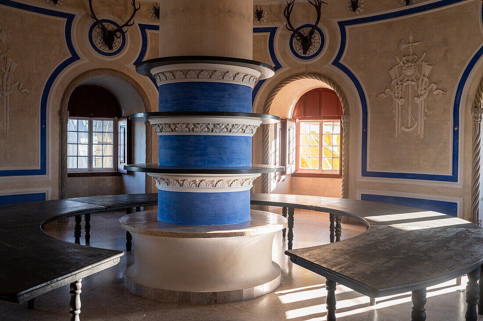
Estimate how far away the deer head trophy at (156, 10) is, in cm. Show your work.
Edge pixels: (157, 3), (157, 19)
Actual size ≈ 28.7 cm
Apparent size = 19 - 3 = 16 px
Focal length ≈ 400 px
Depth = focal length · actual size / apparent size = 400 · 28.7 / 16 = 717.5 cm
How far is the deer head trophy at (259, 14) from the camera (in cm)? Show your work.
Edge pixels: (260, 5), (260, 22)
Actual size ≈ 30.0 cm
Apparent size = 22 - 5 = 17 px
Depth = focal length · actual size / apparent size = 400 · 30.0 / 17 = 705.9 cm
